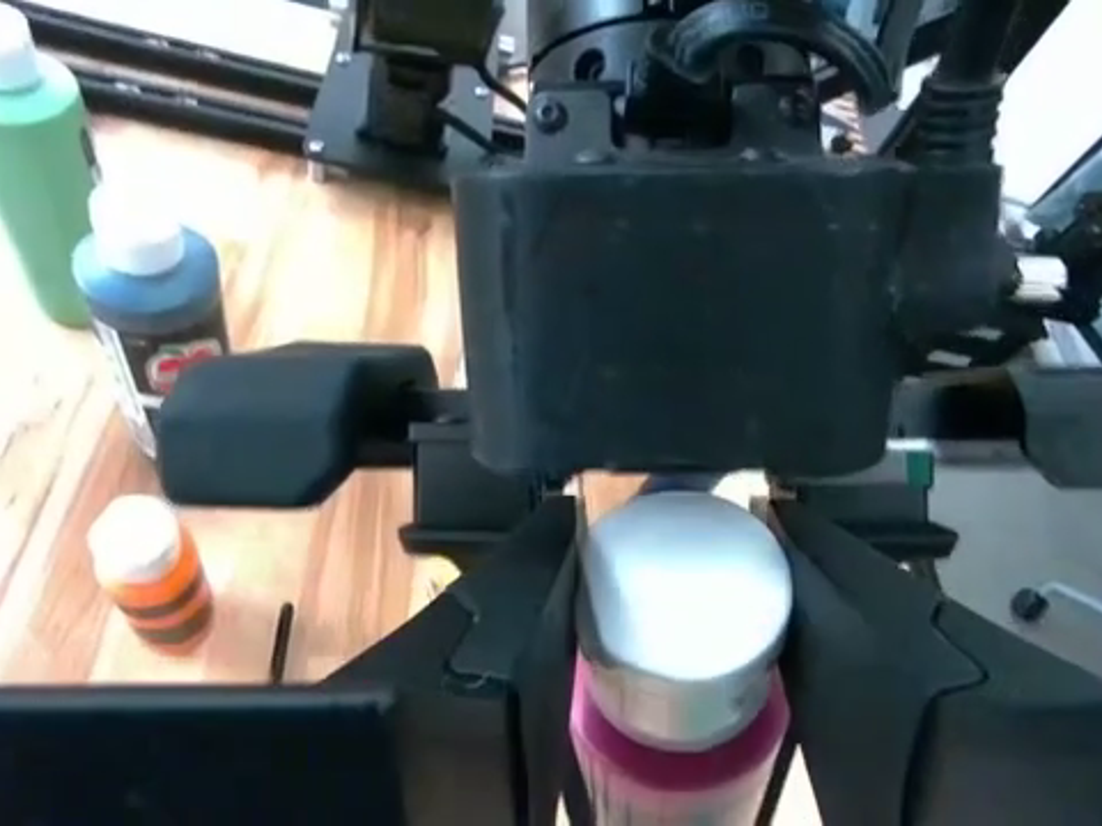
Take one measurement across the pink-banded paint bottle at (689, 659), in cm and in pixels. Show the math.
True span ≈ 2.3 cm
Edge pixels: (580, 657), (771, 661)
Apparent span = √((771 - 580)² + (661 - 657)²) = 191 px
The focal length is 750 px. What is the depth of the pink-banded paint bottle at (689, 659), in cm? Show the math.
Depth = focal length · true span / apparent span = 750 · 2.3 / 191 = 9.0 cm
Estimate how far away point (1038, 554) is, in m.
1.711
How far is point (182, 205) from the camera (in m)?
0.474
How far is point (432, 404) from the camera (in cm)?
15.4
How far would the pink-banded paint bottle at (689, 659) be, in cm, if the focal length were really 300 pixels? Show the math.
Depth = focal length · true span / apparent span = 300 · 2.3 / 191 = 3.6 cm
